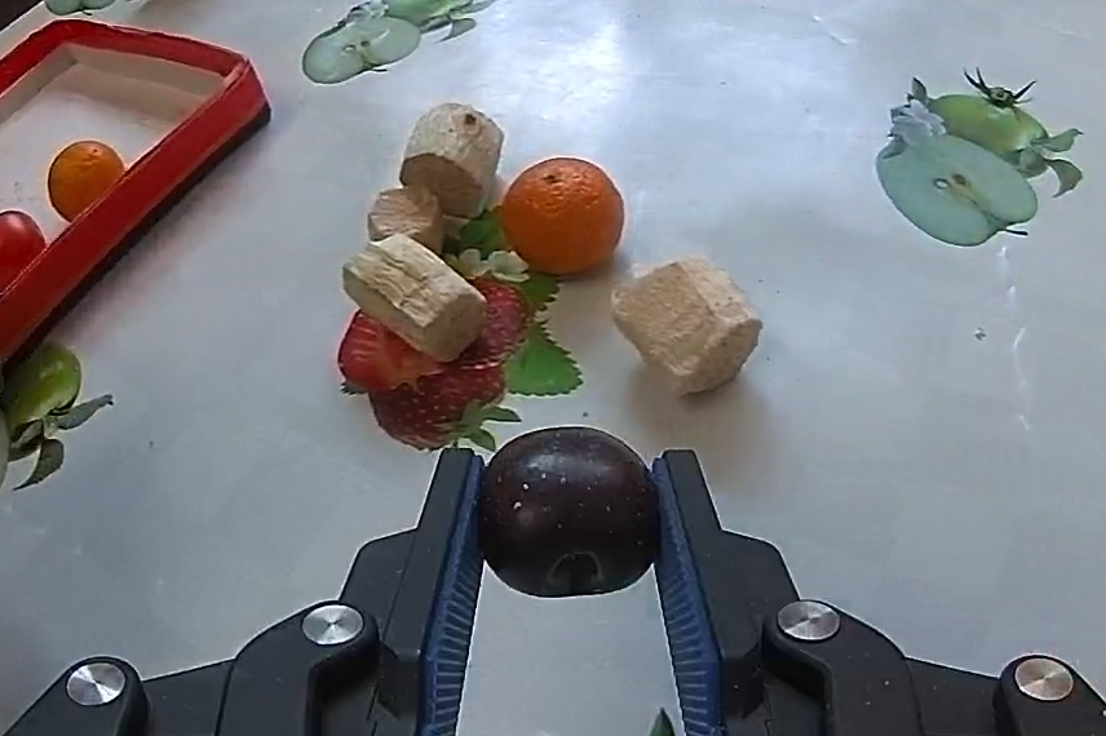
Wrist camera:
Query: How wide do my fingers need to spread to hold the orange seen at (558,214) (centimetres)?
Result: 3.6 centimetres
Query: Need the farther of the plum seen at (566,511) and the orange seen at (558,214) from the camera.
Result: The orange
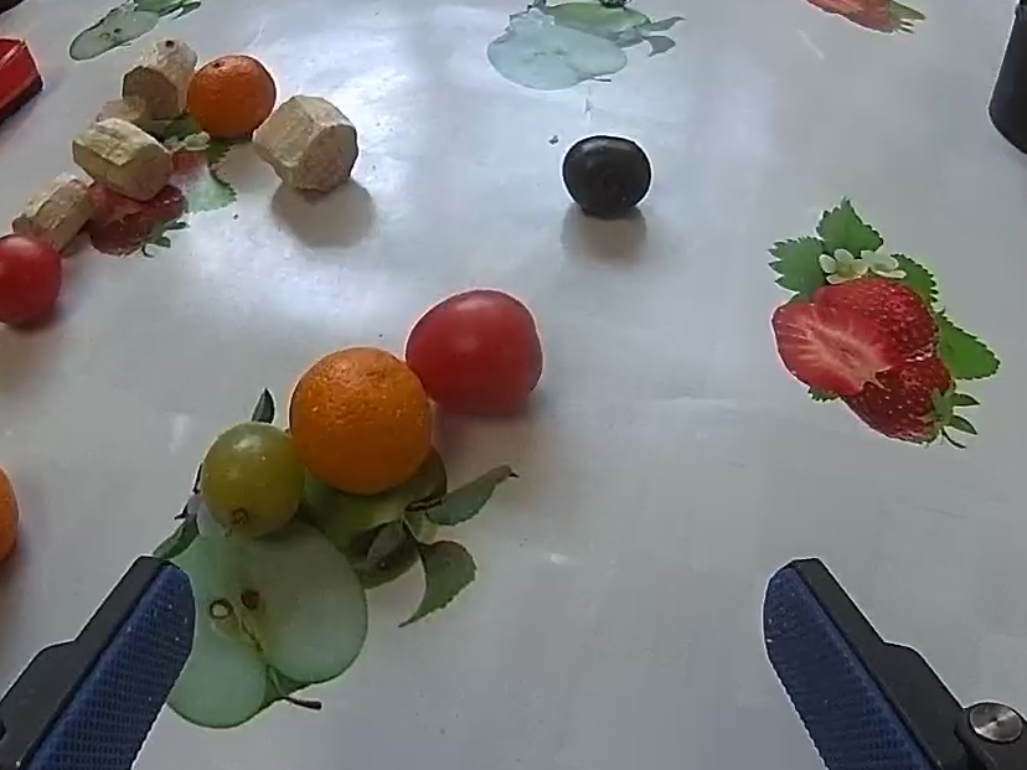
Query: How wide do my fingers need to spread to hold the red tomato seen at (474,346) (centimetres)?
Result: 3.3 centimetres
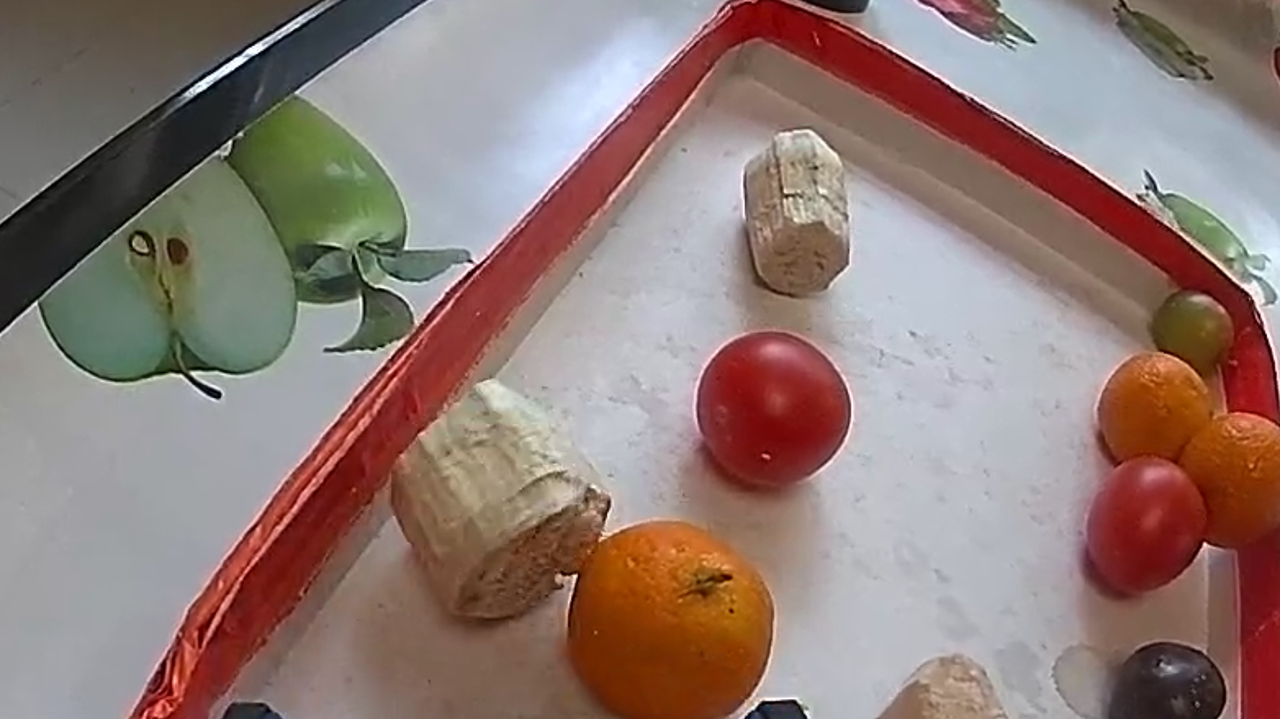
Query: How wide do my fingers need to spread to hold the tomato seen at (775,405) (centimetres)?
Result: 3.1 centimetres
